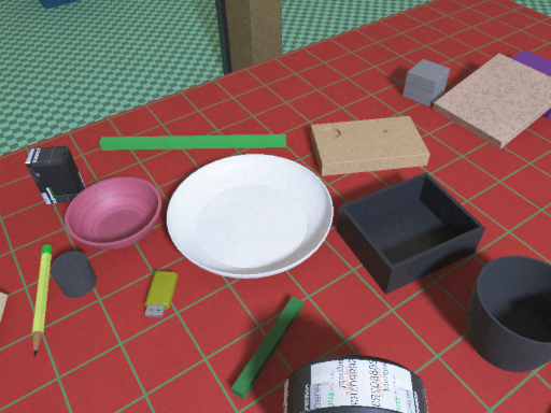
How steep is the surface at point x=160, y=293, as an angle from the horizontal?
0 deg
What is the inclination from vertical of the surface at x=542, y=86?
77 deg
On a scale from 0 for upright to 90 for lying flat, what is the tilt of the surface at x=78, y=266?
89 deg
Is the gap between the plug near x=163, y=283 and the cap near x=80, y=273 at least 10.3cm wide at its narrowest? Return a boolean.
false
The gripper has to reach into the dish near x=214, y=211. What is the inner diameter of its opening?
14.7cm
